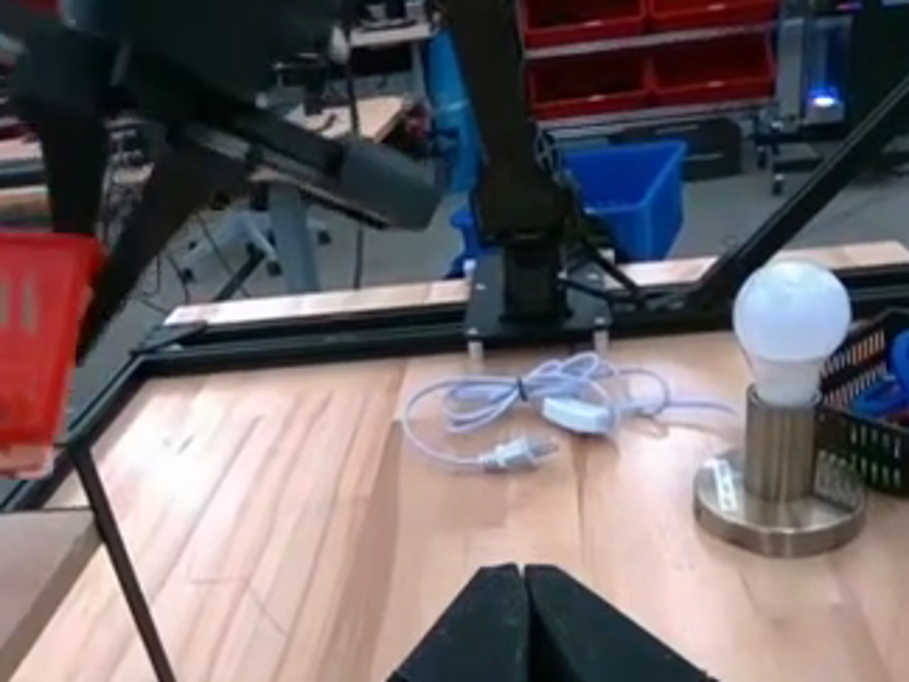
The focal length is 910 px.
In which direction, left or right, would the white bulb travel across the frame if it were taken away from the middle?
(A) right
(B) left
A
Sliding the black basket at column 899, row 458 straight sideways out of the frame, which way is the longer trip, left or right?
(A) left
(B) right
A
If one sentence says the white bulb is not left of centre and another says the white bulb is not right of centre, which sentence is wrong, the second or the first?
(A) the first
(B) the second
B
